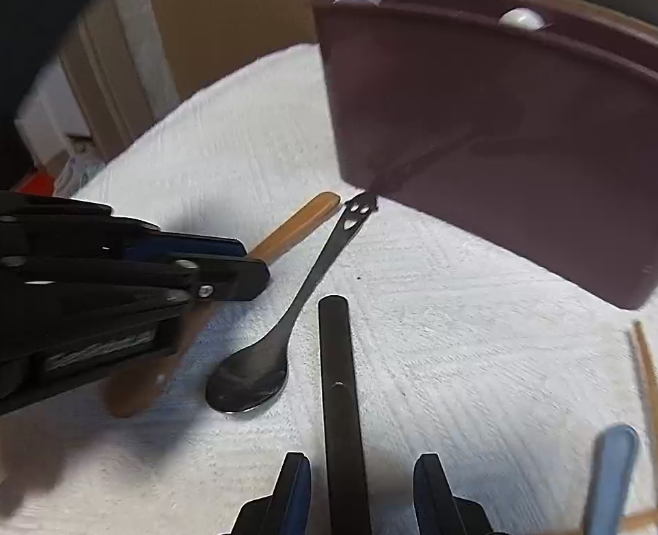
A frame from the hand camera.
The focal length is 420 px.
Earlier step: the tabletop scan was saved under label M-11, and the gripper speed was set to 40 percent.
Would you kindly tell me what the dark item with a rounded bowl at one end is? It is a spoon with a decorative cut-out handle.
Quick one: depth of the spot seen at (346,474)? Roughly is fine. About 12 centimeters from the camera.
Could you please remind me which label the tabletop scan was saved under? It was M-11.
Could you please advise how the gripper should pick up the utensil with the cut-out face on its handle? Please grip it gently around the middle of its slim handle, keeping clear of the neighbouring items.
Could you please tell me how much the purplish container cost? Sorry, I can't tell from a photo.
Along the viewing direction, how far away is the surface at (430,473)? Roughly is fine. It's 9 centimeters away.
